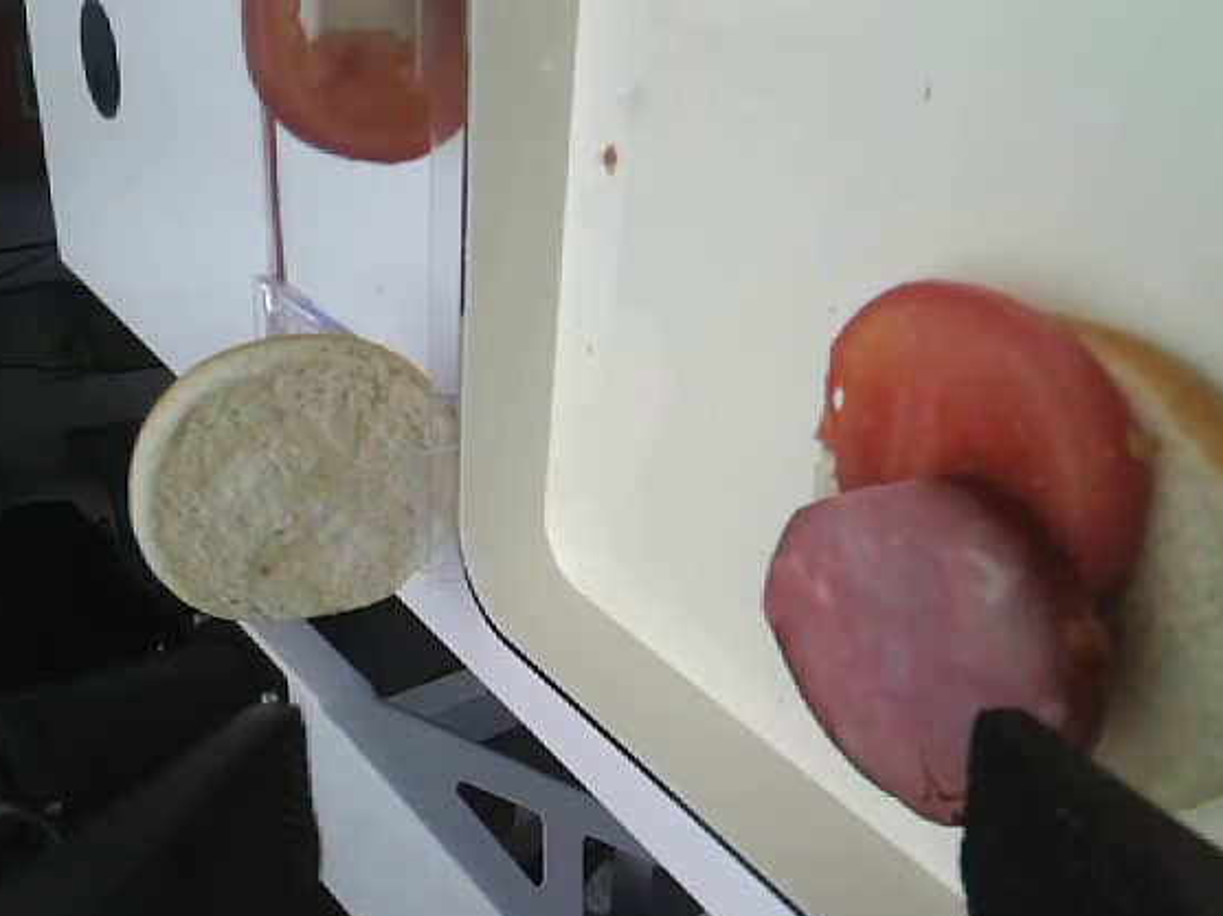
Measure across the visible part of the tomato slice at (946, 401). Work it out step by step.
Real span ≈ 5.6 cm
Edges: (832, 354), (1150, 487)
Span in pixels = sqrt((1150 - 832)^2 + (487 - 354)^2) = 345 px
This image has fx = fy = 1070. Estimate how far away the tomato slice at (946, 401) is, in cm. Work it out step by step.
Depth = focal length * real span / span in pixels = 1070 * 5.6 / 345 = 17.4 cm
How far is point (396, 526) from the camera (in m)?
0.329
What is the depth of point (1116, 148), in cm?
16.0
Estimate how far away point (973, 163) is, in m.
0.179
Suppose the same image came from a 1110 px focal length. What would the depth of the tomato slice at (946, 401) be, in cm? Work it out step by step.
Depth = focal length * real span / span in pixels = 1110 * 5.6 / 345 = 18.0 cm
